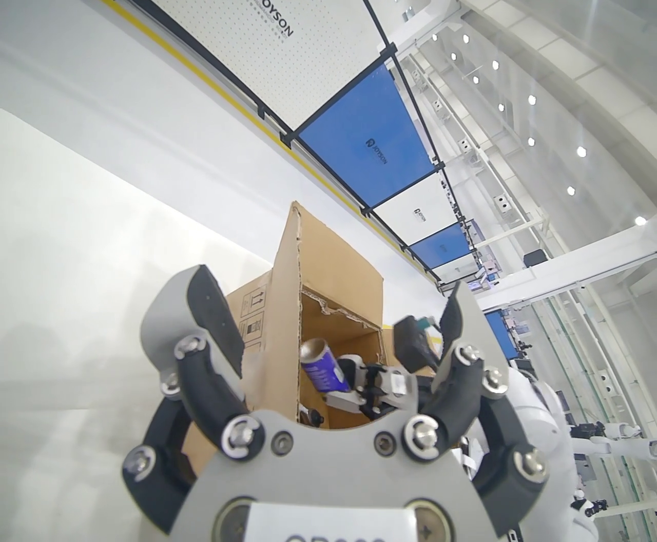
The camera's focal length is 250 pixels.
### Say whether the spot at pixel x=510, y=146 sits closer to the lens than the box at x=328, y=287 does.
no

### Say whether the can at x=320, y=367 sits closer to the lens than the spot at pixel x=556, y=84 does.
yes

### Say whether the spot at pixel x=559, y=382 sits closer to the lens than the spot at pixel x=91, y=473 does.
no

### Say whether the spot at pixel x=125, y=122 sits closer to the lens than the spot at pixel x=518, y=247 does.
yes

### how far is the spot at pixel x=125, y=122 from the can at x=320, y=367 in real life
139 centimetres

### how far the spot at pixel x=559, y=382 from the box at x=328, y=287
1008 centimetres

